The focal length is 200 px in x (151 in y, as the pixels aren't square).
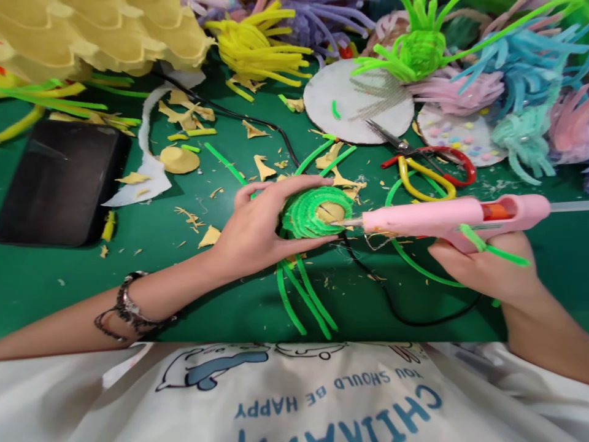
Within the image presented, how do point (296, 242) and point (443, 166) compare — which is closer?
point (296, 242)

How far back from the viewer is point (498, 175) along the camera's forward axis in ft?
0.813

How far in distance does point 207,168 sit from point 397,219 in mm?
211

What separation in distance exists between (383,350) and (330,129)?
0.307 meters

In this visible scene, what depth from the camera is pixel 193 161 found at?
231 mm

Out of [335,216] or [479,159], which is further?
[479,159]

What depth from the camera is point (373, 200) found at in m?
0.232

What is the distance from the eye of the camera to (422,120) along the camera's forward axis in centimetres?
24.5

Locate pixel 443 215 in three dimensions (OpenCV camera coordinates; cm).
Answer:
(9.3, -0.4, 11.6)

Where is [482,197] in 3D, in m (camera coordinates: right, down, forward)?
(0.248, -0.042, 0.241)

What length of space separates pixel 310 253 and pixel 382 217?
10.9cm

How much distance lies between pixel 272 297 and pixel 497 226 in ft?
0.665

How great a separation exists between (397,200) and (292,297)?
0.192 m

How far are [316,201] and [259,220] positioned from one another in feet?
0.149

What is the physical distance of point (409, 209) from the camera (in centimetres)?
12.5

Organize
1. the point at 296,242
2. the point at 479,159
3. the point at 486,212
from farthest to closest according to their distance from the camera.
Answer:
the point at 479,159 > the point at 296,242 > the point at 486,212

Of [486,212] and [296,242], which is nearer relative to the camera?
[486,212]

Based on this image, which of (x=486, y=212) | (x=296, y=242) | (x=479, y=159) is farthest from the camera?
(x=479, y=159)

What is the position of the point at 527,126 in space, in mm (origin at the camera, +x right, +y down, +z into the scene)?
(263, -141, 201)

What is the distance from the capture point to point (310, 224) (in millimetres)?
150

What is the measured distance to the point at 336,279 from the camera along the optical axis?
0.705ft

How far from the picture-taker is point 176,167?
222 mm

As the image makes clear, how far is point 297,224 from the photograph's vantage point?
0.153 metres
